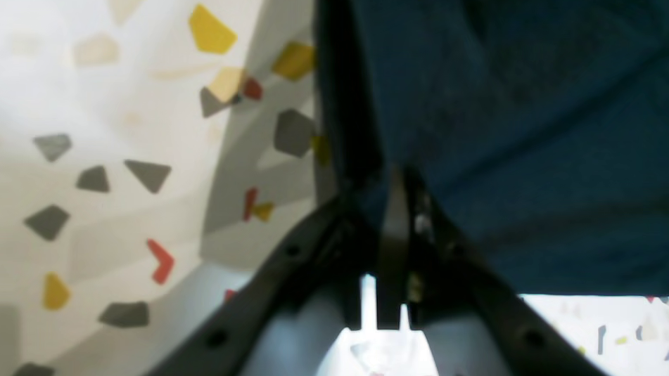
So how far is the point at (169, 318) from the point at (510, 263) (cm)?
12.4
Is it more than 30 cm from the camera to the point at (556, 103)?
No.
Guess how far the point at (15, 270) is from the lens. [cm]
9.9
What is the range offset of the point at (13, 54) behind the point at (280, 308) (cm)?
3.0
